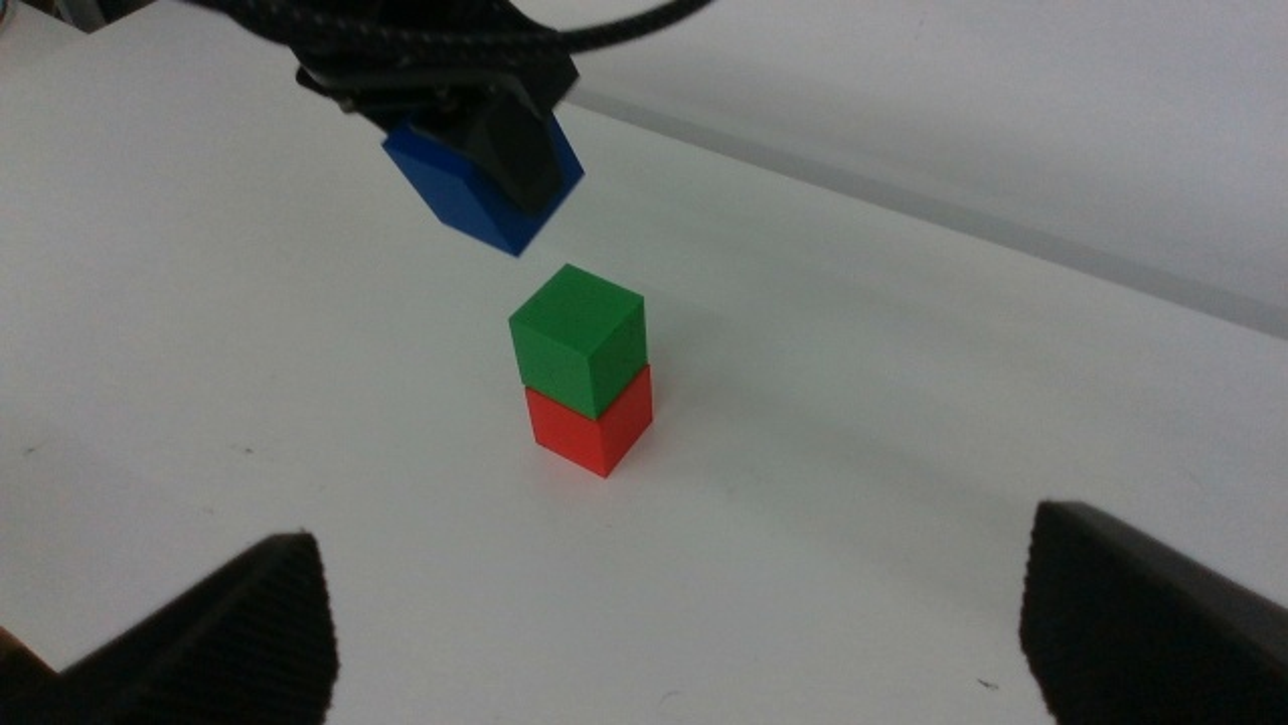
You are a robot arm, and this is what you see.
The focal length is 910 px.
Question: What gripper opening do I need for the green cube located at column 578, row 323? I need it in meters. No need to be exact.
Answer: I'd say 0.07m.

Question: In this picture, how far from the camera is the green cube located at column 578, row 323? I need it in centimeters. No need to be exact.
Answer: 45cm from the camera.

